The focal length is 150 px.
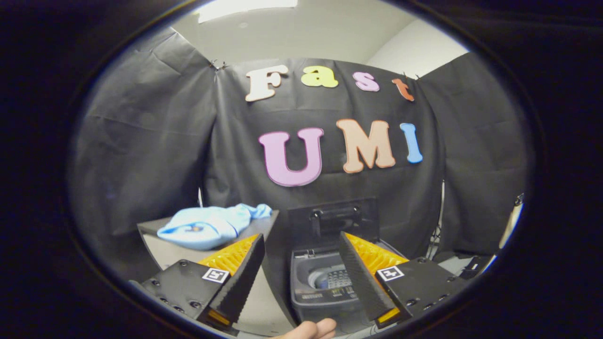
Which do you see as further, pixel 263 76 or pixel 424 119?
pixel 424 119

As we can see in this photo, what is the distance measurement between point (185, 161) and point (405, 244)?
130.1cm

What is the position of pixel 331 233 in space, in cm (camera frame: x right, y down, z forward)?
(9.7, 24.3, 52.5)

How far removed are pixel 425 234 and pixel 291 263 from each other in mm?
967

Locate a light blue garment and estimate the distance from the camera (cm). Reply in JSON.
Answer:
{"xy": [212, 227], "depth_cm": 20.6}

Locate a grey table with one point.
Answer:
(165,252)

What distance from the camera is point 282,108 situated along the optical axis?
2.341 feet

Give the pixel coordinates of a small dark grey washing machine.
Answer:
(320, 287)

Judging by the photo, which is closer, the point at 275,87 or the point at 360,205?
the point at 360,205

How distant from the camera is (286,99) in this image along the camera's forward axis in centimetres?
71.7

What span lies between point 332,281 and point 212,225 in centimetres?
46.6

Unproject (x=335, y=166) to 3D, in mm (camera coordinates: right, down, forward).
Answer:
(144, -47, 715)

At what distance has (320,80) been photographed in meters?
0.75

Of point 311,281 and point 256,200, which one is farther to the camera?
point 256,200

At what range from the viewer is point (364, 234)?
521 millimetres

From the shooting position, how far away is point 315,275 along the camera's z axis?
0.46 m

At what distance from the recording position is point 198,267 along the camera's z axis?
60mm

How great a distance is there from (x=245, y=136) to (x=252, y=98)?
257 millimetres

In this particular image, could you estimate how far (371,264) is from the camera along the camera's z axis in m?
0.08

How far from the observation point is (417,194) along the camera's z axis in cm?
76.4
